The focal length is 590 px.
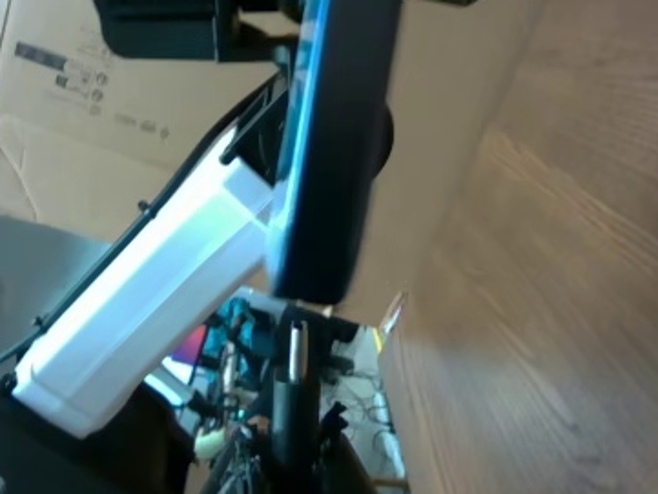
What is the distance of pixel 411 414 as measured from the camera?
804 millimetres

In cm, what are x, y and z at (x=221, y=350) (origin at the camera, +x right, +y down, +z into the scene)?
(-49.1, 47.2, 268.2)

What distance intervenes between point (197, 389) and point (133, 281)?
8.018 feet

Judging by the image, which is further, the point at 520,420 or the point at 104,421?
the point at 520,420

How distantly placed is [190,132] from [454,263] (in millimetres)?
410

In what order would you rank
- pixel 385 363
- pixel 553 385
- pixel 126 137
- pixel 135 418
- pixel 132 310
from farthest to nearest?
pixel 385 363, pixel 126 137, pixel 553 385, pixel 135 418, pixel 132 310

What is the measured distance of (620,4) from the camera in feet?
2.09

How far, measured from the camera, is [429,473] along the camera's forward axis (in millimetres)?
707

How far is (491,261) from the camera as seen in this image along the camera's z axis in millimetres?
727

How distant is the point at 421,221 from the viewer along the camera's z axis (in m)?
0.92

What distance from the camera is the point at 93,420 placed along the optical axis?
1.046 ft

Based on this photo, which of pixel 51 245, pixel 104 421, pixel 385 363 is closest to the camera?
pixel 104 421

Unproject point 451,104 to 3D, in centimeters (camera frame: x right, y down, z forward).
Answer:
(17.5, -20.5, 85.9)

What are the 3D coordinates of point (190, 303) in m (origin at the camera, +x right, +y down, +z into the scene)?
(-0.070, 0.029, 0.298)

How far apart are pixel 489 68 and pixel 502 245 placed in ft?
0.93

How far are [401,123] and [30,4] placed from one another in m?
0.53

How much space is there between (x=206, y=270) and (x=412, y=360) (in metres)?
0.61

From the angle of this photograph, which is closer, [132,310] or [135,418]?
[132,310]

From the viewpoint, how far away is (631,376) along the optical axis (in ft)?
1.52

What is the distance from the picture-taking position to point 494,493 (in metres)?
0.58

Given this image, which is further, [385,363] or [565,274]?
[385,363]

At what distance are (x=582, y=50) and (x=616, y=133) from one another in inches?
6.21

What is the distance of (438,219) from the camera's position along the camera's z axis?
0.92 metres
